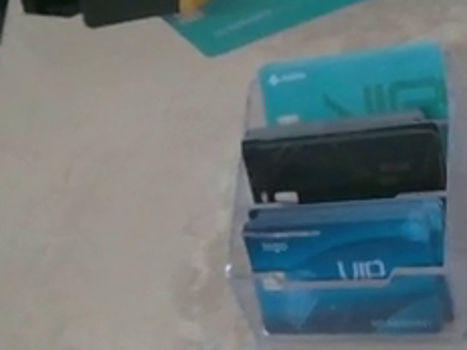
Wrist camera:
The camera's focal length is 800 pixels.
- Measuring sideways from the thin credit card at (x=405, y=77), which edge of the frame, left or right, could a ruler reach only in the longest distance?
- left
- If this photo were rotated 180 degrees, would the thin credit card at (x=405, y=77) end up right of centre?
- no
